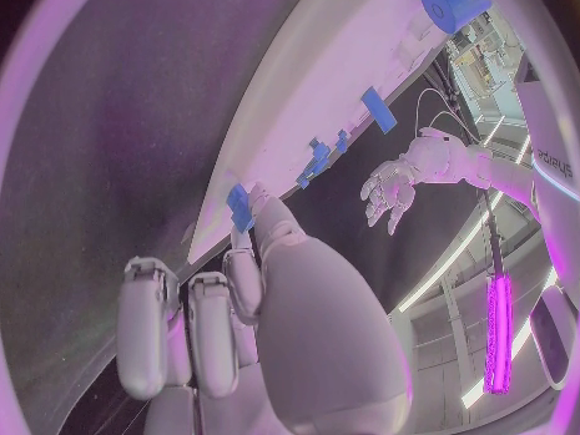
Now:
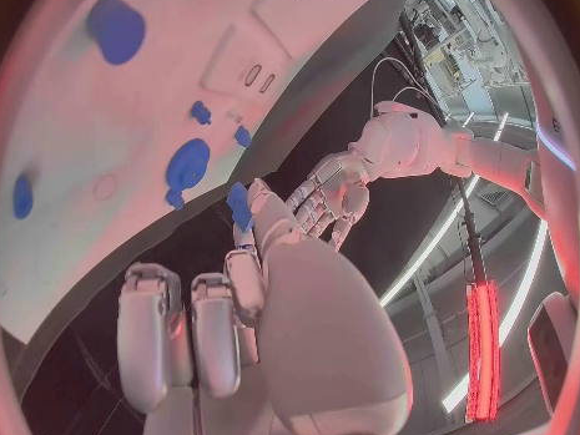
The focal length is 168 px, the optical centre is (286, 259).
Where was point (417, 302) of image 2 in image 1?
[443, 304]
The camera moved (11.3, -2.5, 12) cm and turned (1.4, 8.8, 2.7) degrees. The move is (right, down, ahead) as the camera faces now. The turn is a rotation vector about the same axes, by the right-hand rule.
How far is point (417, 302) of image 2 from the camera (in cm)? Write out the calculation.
Same point in image 1: (443, 304)
Lens distortion: too large to triangulate
Depth by eye ≈ 236.8 cm
